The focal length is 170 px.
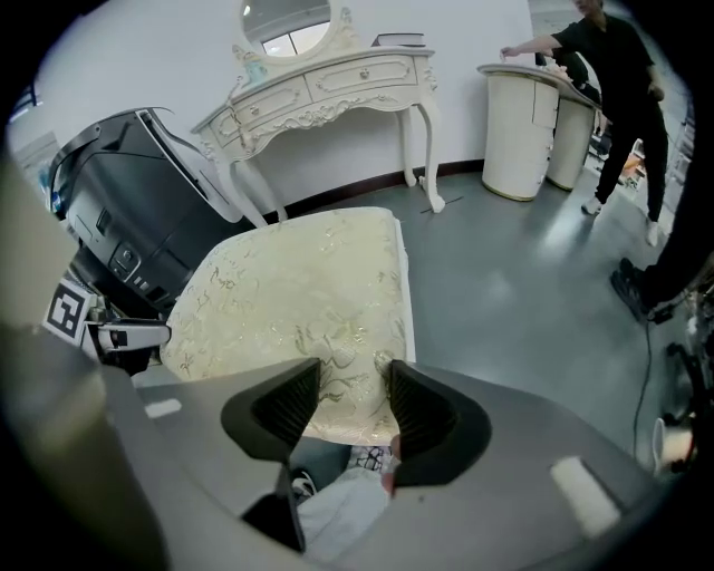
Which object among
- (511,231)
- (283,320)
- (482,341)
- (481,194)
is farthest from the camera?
(481,194)

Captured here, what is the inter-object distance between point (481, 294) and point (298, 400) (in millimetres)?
635

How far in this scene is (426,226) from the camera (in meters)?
0.78

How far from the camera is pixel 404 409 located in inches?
2.95

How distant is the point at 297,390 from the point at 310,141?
1.19 meters

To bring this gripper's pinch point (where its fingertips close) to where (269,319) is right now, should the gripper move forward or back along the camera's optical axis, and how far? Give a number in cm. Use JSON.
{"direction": "forward", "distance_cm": 1.9}

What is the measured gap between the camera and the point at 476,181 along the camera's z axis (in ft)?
3.17

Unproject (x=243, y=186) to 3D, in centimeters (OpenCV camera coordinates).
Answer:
(-75.2, -60.7, 88.1)

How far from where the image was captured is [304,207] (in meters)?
1.15

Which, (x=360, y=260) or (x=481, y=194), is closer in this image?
(x=360, y=260)

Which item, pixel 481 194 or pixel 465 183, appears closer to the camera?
pixel 481 194

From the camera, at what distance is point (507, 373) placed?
1.148 ft

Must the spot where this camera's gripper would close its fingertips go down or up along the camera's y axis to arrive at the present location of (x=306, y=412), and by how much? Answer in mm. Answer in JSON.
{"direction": "down", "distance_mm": 19}

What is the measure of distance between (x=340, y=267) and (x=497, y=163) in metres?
1.26

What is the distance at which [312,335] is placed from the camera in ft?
0.37

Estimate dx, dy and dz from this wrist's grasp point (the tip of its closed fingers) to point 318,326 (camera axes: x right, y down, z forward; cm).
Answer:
(-2.3, -2.0, 0.9)

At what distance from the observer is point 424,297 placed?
0.57 metres

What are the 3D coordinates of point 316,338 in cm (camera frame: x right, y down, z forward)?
(-3.0, 4.1, 11.2)

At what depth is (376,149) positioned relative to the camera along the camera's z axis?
3.021 feet

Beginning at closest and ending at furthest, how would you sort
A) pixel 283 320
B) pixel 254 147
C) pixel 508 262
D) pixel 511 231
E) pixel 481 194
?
pixel 283 320 → pixel 254 147 → pixel 508 262 → pixel 511 231 → pixel 481 194

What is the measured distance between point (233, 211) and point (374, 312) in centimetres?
100.5

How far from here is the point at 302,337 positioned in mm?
114

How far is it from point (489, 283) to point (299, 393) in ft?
2.23

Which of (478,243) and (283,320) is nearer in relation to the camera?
(283,320)

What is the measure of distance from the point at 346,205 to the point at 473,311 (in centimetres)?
97.2

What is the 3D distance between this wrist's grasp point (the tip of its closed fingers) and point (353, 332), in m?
0.02

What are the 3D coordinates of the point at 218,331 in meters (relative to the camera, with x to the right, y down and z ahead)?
(-0.136, 0.049, 0.129)
